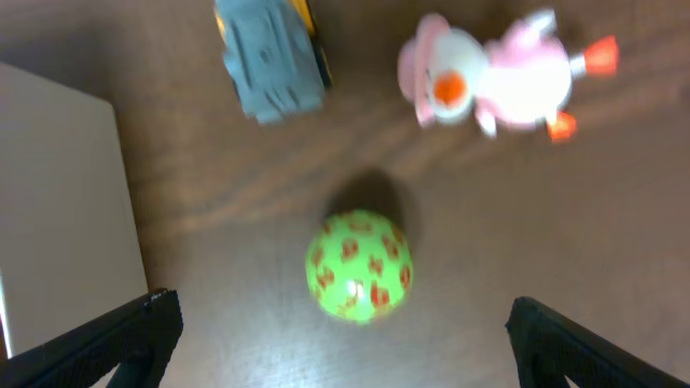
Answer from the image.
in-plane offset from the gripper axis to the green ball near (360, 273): Right by 1.0 centimeters, then down by 4.5 centimeters.
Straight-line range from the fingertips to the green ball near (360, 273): 9.2 centimeters.
